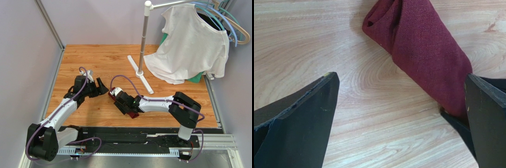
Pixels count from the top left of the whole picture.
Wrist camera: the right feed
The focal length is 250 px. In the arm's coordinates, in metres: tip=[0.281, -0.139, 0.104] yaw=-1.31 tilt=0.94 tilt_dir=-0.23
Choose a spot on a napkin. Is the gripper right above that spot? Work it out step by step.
Napkin: at (418, 42)
Spot straight below the gripper: (344, 59)
Gap right in the picture ≈ 0.060 m
Gap up in the picture ≈ 0.017 m
Picture right, in the arm's axes = (cos(yaw), sin(yaw)) = (cos(-1.31), sin(-1.31)) = (0.258, -0.966)
Picture up, in the arm's axes = (-sin(yaw), cos(yaw)) = (0.966, 0.258)
Move = gap right × picture right + gap up × picture up = 0.060 × (0.258, -0.966) + 0.017 × (0.966, 0.258) = (0.032, -0.054) m
New position = tip + move = (0.281, -0.139) + (0.032, -0.054) = (0.313, -0.193) m
Length of the move = √(0.032² + (-0.054)²) = 0.063 m
Lined up (within 0.02 m)? 0.063 ≥ 0.02, so no
